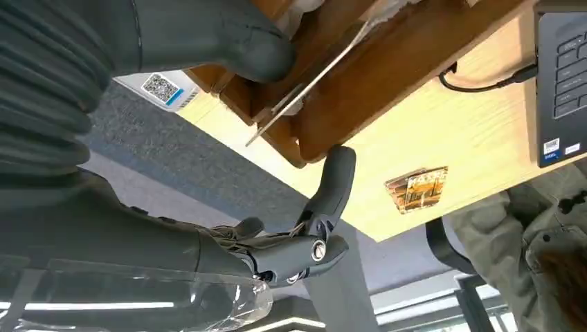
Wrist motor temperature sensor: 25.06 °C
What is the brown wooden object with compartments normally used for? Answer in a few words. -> Holding and sorting small items
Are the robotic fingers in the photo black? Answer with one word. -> Yes
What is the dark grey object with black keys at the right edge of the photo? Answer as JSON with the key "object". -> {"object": "laptop"}
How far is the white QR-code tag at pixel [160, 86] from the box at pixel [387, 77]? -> ~17.8 cm.
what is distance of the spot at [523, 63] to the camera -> ~28.1 cm.
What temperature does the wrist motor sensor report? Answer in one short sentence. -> The wrist motor sensor reports 25.06 °C.
